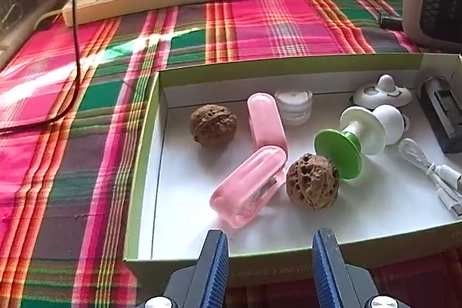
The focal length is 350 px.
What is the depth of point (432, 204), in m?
0.190
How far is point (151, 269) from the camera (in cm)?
13.5
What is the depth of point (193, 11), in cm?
37.9
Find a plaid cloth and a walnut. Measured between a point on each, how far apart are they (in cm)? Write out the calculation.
Plaid cloth: pixel (18, 242), depth ≈ 17.3 cm
Walnut: pixel (313, 179), depth ≈ 17.2 cm
Offset in the image plane ≈ 18.8 cm
Depth offset = 17.3 - 17.2 = 0.1 cm
Distance = sqrt(offset in the image plane^2 + depth offset^2) = sqrt(18.8^2 + 0.1^2) = 18.8 cm
